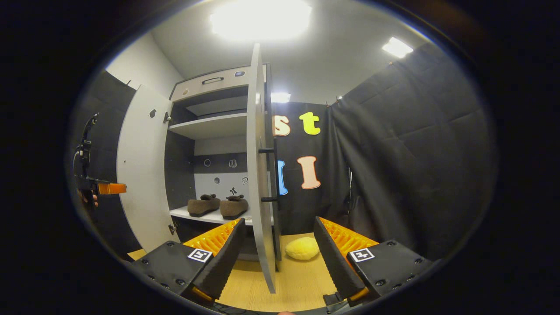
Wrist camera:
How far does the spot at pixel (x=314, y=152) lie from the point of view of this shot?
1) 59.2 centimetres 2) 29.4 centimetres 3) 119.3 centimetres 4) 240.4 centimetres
3)
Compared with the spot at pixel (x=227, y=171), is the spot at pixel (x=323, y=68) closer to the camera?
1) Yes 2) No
2)
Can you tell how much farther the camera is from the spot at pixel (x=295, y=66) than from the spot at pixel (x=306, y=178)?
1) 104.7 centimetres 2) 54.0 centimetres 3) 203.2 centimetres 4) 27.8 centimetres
2)
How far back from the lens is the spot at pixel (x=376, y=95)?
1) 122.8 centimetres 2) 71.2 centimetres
2)
